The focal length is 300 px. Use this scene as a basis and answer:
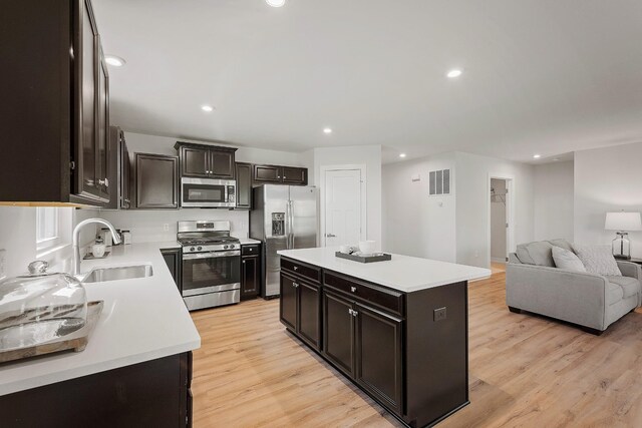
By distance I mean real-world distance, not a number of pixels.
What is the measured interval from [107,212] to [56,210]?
1.86 meters

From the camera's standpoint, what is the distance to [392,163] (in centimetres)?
734

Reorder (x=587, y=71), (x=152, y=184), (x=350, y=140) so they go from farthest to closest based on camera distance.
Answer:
(x=350, y=140), (x=152, y=184), (x=587, y=71)

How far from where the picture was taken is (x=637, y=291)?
12.4ft

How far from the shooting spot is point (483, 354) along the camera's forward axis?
283 cm

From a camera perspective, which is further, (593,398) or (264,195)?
(264,195)

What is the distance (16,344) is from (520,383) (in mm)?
2964

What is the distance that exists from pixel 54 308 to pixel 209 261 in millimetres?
3176

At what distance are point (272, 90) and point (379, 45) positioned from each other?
1.16 metres

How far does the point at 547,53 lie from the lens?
87.0 inches

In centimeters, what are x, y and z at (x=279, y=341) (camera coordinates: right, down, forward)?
(-42, 130, 310)

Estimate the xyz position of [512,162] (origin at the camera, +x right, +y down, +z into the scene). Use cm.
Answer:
(426, -114, 679)

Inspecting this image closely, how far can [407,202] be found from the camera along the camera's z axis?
270 inches

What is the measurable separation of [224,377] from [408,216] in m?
5.30

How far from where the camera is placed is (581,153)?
5512mm

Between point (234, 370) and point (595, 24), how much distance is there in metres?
3.54

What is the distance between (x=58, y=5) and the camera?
0.83 meters

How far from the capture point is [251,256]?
4539 mm

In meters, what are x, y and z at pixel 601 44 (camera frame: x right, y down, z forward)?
(1.93, -1.17, 2.10)

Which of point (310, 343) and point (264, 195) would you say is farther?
point (264, 195)

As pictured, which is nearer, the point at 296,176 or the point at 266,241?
the point at 266,241

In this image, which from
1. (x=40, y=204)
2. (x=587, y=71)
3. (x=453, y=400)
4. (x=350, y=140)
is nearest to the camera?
(x=40, y=204)

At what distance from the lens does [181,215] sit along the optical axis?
182 inches
